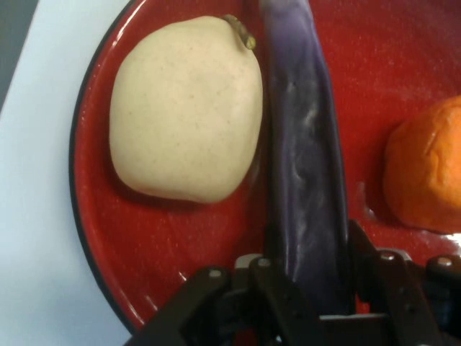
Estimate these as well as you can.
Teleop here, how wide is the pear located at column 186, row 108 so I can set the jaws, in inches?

roughly 2.5 in

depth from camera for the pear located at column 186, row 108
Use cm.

roughly 17.3 cm

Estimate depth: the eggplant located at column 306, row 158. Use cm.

roughly 17.3 cm

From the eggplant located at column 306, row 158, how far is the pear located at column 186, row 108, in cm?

roughly 5.1 cm

